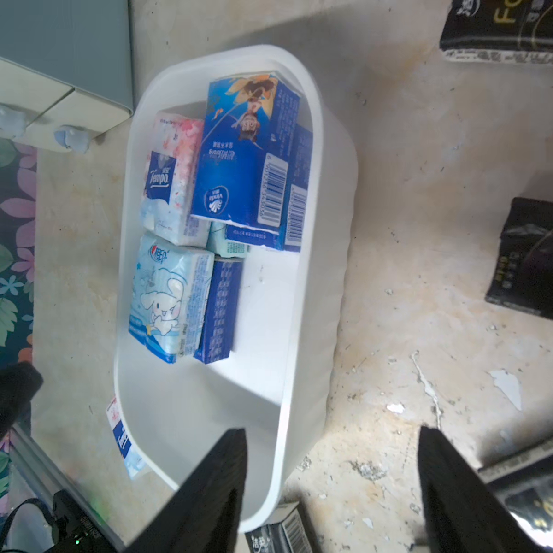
The distance from the gripper fingertips to the white storage box at (261, 390) is what? [millimetres]
153 millimeters
Aligning with the blue pack at (251, 104). Lateral correction? Vertical correction? [millimetres]
35 millimeters left; 88 millimeters up
remaining end effector advance to the blue pack at (251, 104)? [millimetres]
114 millimeters
